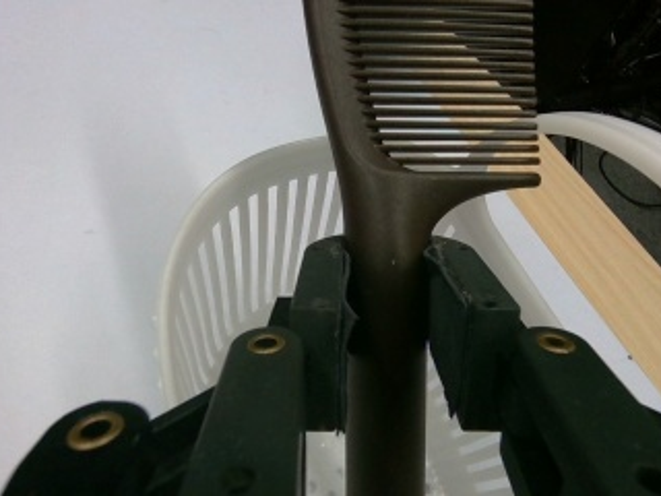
[INFO] camera depth of the dark brown comb at <397, 197> (cm): 8.3
[INFO] true distance the spot at pixel <453, 375> to the spot at pixel <317, 102> (cm): 24.7
[INFO] the dark brown comb at <397, 197> / the spot at pixel <381, 63> distance (cm): 2.5
[INFO] the spot at pixel <104, 364> z distance from camera (cm): 17.8
[INFO] lens-to-spot at pixel <453, 375> distance (cm): 7.8
